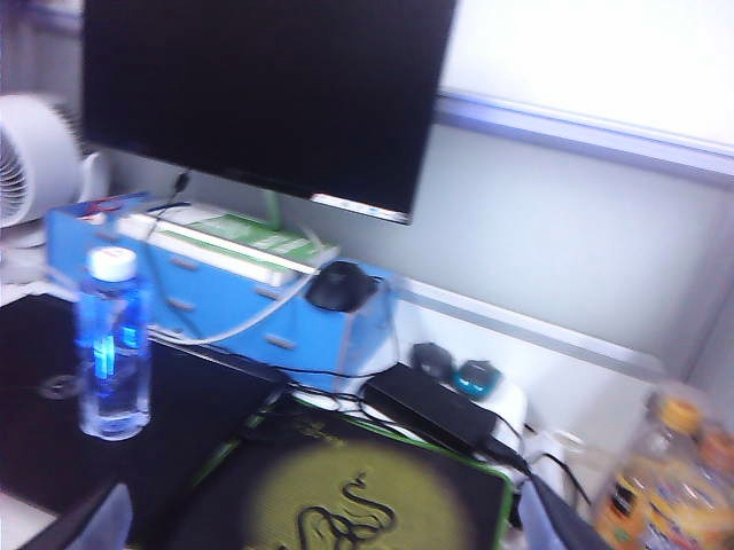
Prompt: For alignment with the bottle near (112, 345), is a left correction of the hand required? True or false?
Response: true

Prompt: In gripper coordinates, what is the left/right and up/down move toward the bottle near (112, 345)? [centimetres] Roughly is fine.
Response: left: 23, down: 21

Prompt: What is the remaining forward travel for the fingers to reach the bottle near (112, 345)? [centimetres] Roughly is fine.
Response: 29

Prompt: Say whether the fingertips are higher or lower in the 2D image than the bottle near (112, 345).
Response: lower

